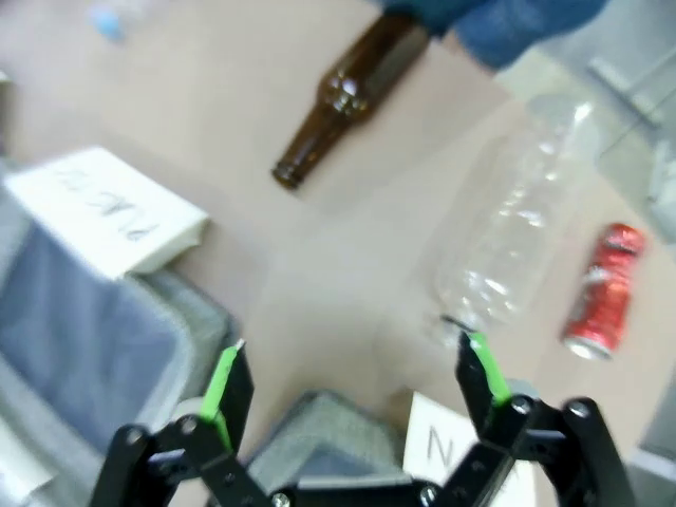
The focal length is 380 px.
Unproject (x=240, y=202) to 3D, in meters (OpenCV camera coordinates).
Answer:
(-0.089, -0.051, 0.321)

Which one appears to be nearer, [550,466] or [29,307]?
[550,466]

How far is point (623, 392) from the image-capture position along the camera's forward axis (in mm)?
318

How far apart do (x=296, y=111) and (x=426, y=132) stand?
0.123 m

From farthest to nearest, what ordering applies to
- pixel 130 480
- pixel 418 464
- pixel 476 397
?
pixel 418 464 > pixel 476 397 > pixel 130 480

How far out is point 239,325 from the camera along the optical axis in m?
0.307

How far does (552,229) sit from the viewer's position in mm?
337

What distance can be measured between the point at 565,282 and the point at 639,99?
1.653 meters

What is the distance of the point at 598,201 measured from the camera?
34.9 cm

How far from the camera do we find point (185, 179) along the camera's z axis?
32.1 centimetres

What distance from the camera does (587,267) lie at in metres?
0.336

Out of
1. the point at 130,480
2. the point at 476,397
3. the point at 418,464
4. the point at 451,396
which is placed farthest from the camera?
the point at 451,396

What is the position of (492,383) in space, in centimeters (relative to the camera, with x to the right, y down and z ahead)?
(4.5, 3.7, 10.4)

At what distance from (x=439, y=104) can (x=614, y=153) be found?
142.4cm

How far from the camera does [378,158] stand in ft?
1.099

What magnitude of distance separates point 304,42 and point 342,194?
0.171 meters

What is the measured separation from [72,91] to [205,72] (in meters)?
0.170

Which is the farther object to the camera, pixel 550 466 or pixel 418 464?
pixel 418 464

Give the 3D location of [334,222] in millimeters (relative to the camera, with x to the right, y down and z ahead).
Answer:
(-7, -33, 324)

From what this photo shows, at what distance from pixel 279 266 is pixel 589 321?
28.9 cm

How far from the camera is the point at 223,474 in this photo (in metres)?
0.076

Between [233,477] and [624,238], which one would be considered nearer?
[233,477]

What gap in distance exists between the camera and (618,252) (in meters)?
0.316
